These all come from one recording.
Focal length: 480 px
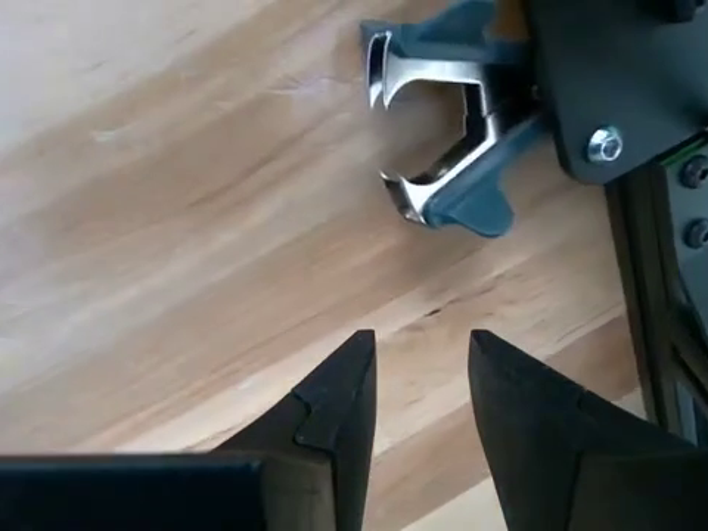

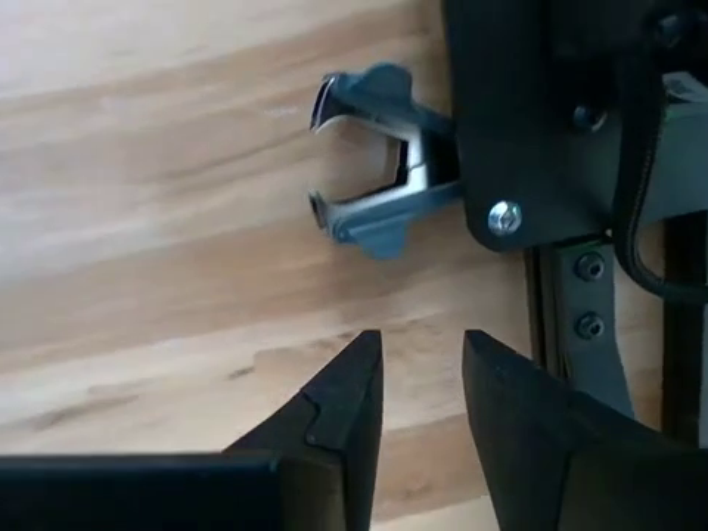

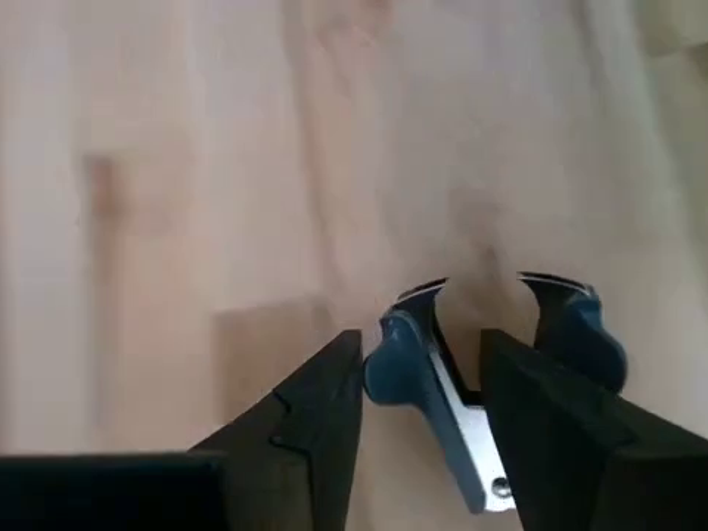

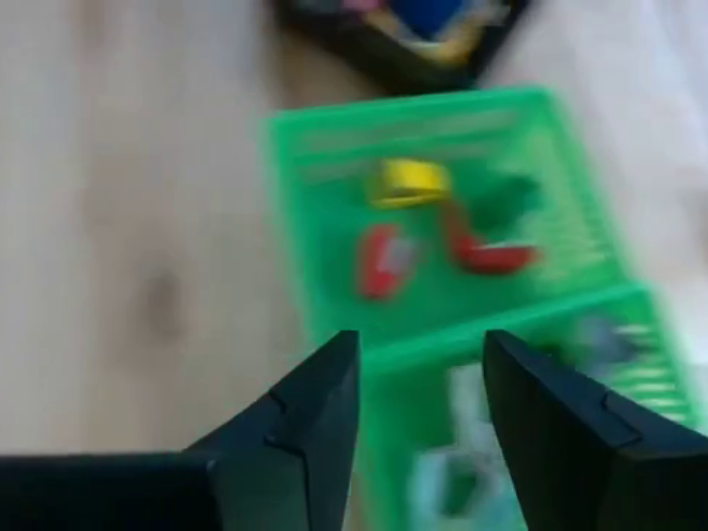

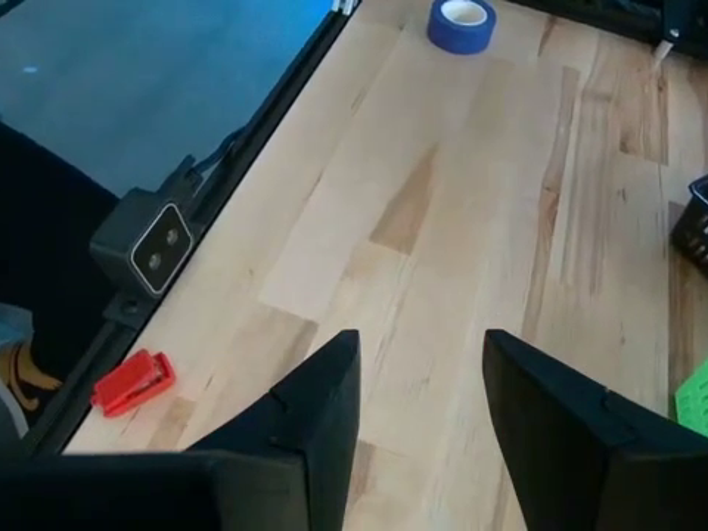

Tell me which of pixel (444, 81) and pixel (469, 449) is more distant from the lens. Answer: pixel (444, 81)
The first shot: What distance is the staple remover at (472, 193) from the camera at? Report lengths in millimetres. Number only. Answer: 113
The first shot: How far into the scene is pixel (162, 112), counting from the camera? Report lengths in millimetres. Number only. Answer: 115
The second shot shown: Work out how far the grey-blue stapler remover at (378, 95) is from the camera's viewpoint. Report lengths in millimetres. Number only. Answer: 124
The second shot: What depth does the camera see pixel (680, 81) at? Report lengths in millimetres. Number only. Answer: 85
